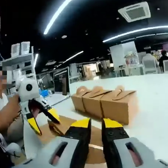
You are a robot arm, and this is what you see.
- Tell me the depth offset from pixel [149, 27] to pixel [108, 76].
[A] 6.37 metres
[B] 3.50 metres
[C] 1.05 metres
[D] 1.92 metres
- B
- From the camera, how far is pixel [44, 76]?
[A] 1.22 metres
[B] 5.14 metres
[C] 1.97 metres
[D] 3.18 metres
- B
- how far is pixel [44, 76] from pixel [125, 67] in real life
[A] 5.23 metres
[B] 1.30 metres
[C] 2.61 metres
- A
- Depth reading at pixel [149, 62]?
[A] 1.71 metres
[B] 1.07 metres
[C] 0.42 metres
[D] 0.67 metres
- A
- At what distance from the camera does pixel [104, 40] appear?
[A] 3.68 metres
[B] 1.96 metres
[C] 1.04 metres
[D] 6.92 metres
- A
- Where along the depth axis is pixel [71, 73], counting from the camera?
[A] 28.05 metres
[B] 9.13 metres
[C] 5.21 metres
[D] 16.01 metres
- C
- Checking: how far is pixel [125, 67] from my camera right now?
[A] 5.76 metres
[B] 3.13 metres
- B
